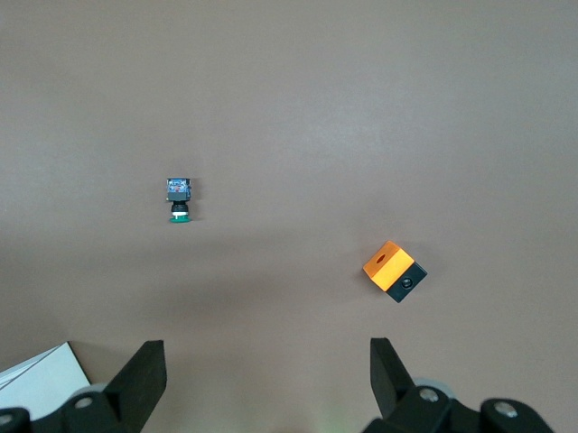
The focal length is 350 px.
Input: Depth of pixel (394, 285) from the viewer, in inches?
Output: Looks like 22.8 in.
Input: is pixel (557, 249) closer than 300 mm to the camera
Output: no
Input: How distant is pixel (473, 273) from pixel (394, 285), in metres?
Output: Estimated: 0.189 m.
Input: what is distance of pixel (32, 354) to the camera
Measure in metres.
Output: Somewhere near 0.671 m.
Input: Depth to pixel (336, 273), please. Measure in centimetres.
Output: Looks like 65.6 cm.
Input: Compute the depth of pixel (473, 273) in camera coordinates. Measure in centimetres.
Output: I'd estimate 65.5 cm.
